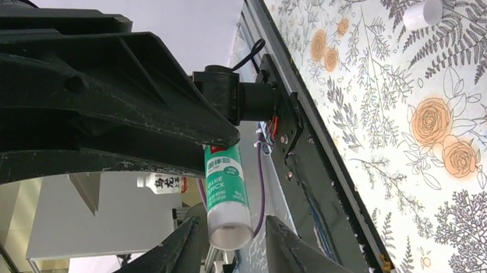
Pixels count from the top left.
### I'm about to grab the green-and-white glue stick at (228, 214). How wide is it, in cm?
1.8 cm

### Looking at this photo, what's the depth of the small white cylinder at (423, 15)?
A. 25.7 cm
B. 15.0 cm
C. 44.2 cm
A. 25.7 cm

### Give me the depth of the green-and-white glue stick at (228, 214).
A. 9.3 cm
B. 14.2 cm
B. 14.2 cm

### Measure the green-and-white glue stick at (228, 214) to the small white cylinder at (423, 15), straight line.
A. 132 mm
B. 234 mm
B. 234 mm

